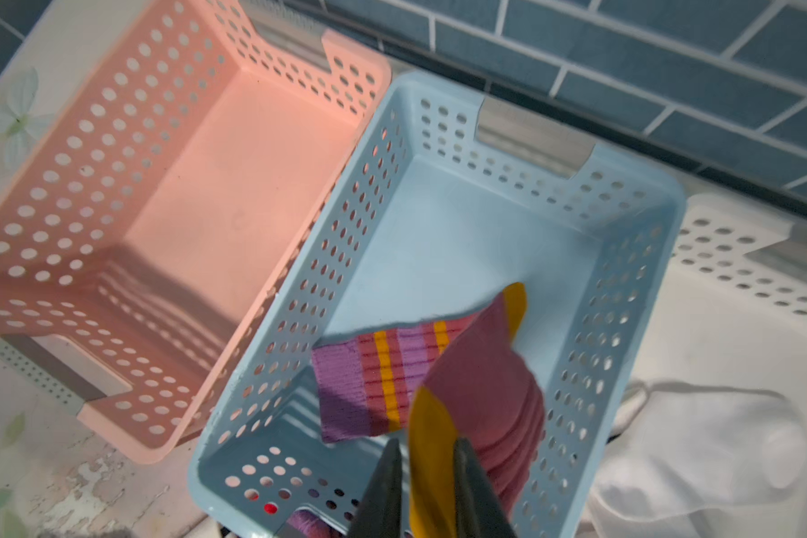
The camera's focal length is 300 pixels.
### Which half of the picture would contain the part of the pink basket @ (164,202), right or left, after a flip that keeps the top and bottom edges where they are?
right

### Does the part of the pink basket @ (164,202) fall inside the left half of the frame?
yes

